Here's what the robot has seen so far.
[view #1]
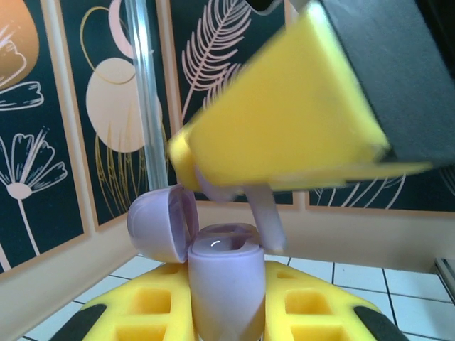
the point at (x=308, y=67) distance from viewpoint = 2.1 in.
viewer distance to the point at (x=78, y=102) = 25.0 in.
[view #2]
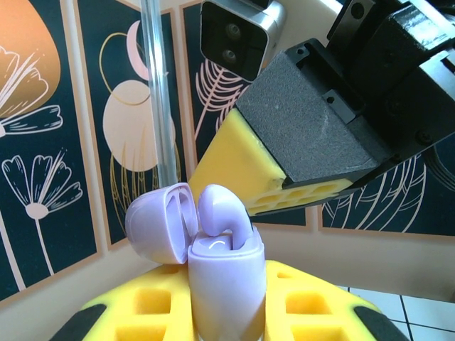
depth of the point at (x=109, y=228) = 27.1 in.
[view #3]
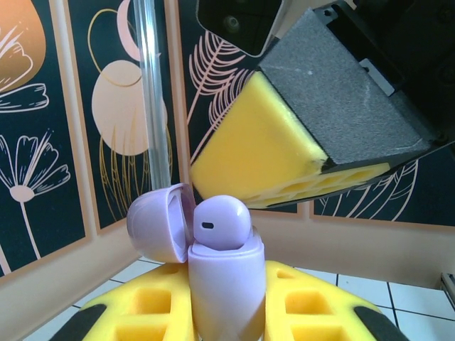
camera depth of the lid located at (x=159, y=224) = 2.8 in.
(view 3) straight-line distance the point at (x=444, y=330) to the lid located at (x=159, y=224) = 23.6 in.
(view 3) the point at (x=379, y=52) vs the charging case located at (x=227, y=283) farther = The point at (x=379, y=52).
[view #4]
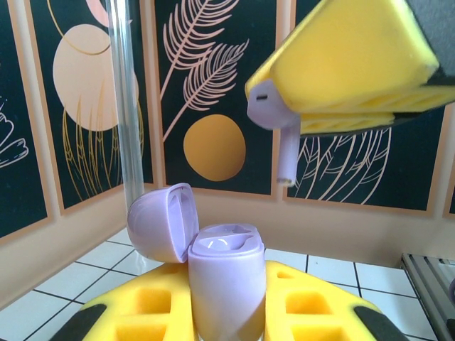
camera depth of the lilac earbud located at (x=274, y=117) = 3.3 in.
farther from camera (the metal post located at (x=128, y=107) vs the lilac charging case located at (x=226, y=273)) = The metal post.
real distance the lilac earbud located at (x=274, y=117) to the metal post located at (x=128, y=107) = 30.4 in.
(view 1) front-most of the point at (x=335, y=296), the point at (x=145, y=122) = The point at (x=335, y=296).
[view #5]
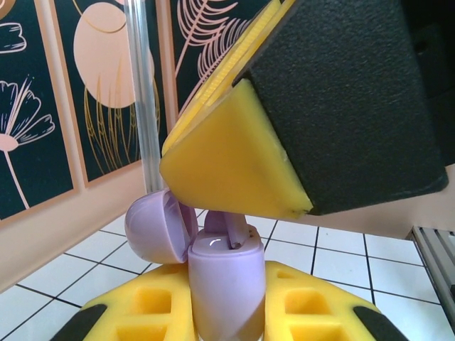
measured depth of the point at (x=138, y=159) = 33.7 in.
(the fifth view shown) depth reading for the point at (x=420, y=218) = 26.0 in.
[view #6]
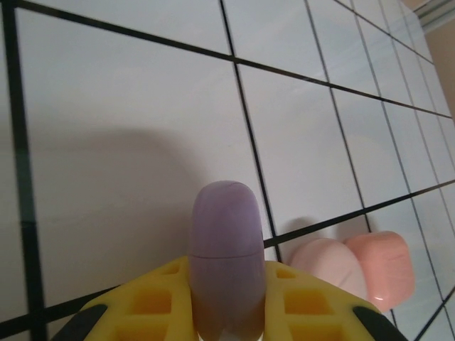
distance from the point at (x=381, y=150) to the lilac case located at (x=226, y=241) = 9.1 in.
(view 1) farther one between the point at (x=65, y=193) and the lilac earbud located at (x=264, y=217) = The point at (x=65, y=193).
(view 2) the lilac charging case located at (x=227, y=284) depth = 2.7 in.
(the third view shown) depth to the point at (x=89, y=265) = 25.6 in.
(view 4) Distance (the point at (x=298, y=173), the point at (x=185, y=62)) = 15.7 in.
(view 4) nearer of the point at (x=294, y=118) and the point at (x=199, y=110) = The point at (x=294, y=118).
